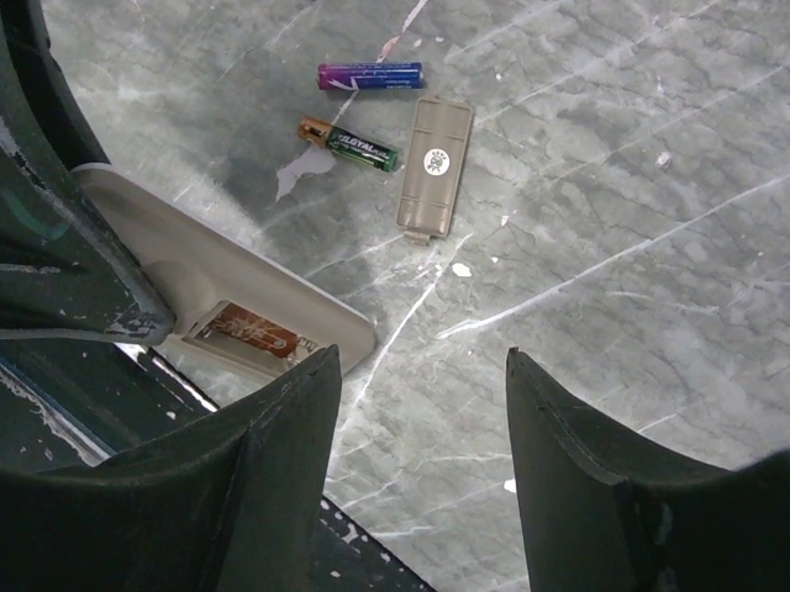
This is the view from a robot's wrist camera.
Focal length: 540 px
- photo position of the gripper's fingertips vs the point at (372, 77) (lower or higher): lower
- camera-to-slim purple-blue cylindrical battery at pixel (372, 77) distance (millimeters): 217
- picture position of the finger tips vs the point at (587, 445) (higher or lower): higher
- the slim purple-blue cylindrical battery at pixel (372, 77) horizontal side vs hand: left
